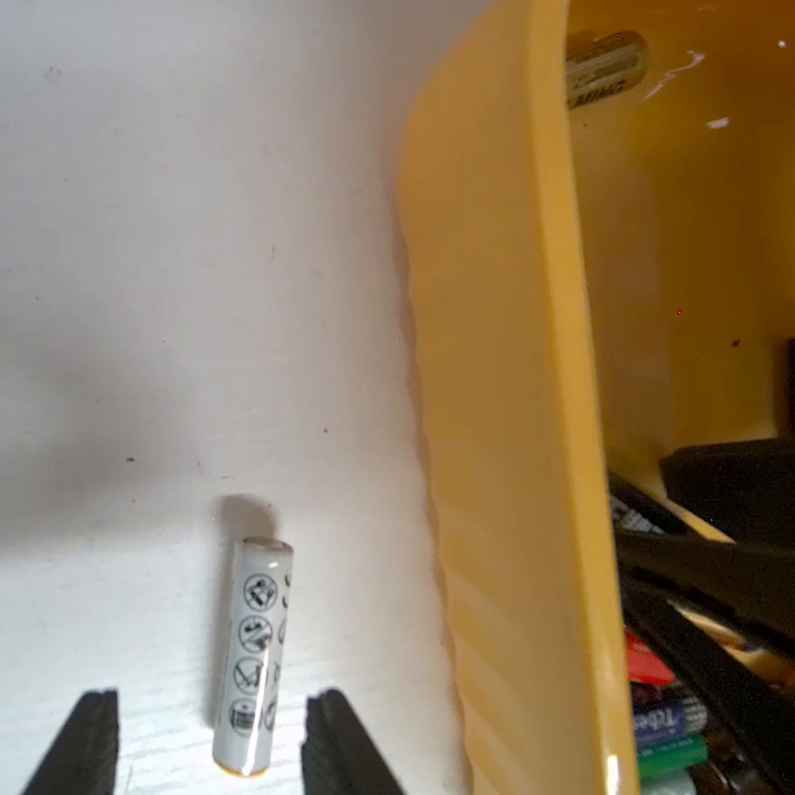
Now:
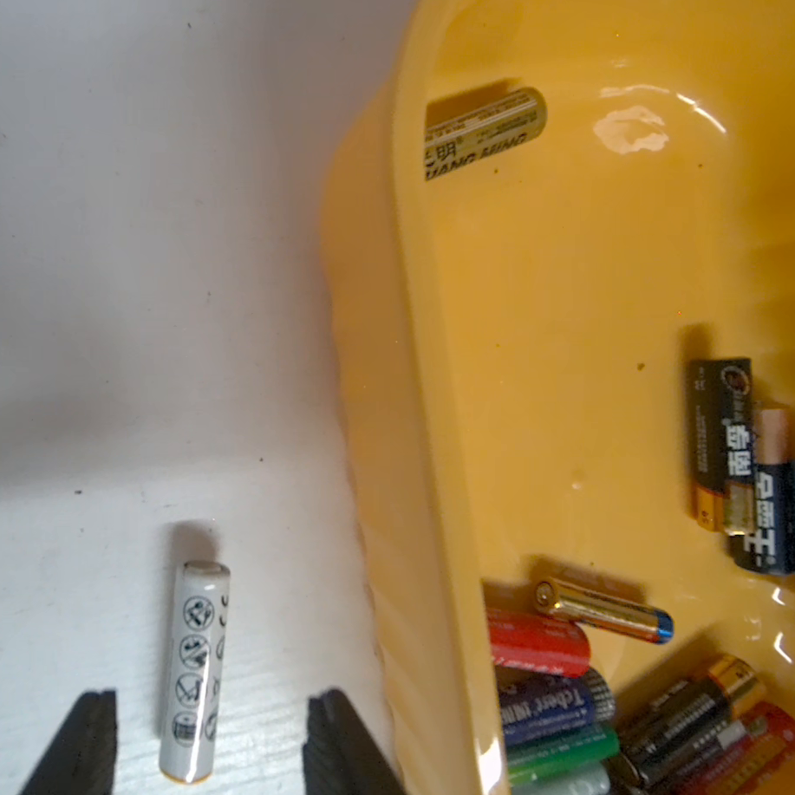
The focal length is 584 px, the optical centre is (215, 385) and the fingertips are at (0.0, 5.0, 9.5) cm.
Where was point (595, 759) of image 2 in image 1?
[680, 766]
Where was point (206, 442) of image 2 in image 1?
[267, 410]
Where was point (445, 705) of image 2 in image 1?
[544, 688]
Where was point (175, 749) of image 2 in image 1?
[232, 739]
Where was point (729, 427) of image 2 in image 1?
out of view
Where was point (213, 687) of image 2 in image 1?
[274, 674]
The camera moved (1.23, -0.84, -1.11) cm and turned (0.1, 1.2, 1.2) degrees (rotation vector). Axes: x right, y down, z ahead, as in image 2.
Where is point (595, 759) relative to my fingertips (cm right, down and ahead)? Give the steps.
Same point in image 1: (680, 766)
Lens distortion: small
Corrected for the turn = (680, 766) rotated by (-0.1, -1.2, -1.2) degrees = (669, 752)
Parallax in x = 669 - 595 = 74 px
Pixels from centre = 669 - 215 = 454 px
Depth = (focal length * move right - pixels from centre * move ahead) / parallax = (584 * 1.23 - 454 * (-1.11)) / 74 = (718.32 - (-503.94)) / 74 = 1222.26 / 74 = 16.5 cm
Right of the camera ≈ 10.8 cm
Down from the camera ≈ 9.9 cm
Offset = (right, down, depth) - fingertips = (10.8, 9.9, 16.5) - (0.0, 5.0, 9.5) = (10.8, 4.9, 7.0) cm
Between the fingers? no
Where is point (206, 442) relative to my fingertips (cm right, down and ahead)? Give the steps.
Same point in image 1: (267, 410)
Lens distortion: small
Corrected for the turn = (267, 410) rotated by (-0.1, -1.2, -1.2) degrees = (255, 410)
Parallax in x = 255 - 206 = 49 px
Pixels from centre = 255 - 215 = 40 px
Depth = (focal length * move right - pixels from centre * move ahead) / parallax = (584 * 1.23 - 40 * (-1.11)) / 49 = (718.32 - (-44.4)) / 49 = 762.72 / 49 = 15.6 cm
Right of the camera = (x - centre x) * depth / focal length = (206 - 215) * 15.6 / 584 = -0.2 cm
Down from the camera = (y - centre y) * depth / focal length = (442 - 385) * 15.6 / 584 = 1.5 cm
Offset = (right, down, depth) - fingertips = (-0.2, 1.5, 15.6) - (0.0, 5.0, 9.5) = (-0.2, -3.5, 6.1) cm
Between the fingers? no
